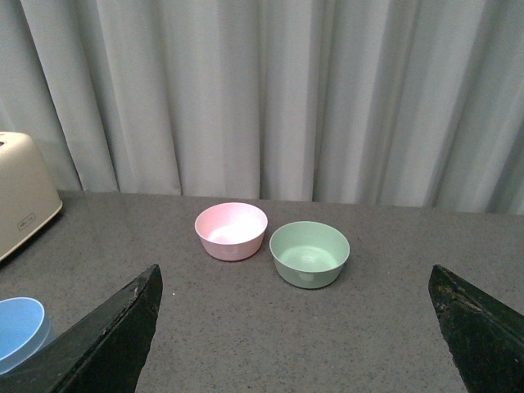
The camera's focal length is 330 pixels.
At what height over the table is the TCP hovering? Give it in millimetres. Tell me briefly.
The tool tip's height over the table is 279 mm.
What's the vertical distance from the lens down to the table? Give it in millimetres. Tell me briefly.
The camera is 349 mm above the table.
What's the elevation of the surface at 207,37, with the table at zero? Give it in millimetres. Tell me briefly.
Measured up from the table, the surface at 207,37 is at 312 mm.
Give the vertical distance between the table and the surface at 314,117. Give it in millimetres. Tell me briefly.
The surface at 314,117 is 177 mm above the table.
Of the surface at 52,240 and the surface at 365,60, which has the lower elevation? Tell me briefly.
The one that's lower is the surface at 52,240.
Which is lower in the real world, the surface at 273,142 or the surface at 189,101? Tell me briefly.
Of the surface at 273,142 and the surface at 189,101, the surface at 273,142 is lower.
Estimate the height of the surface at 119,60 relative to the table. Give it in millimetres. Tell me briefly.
Relative to the table, the height of the surface at 119,60 is 278 mm.
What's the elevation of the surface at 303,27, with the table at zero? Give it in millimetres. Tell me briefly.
Relative to the table, the height of the surface at 303,27 is 327 mm.
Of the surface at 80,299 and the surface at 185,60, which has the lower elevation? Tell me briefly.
The one that's lower is the surface at 80,299.
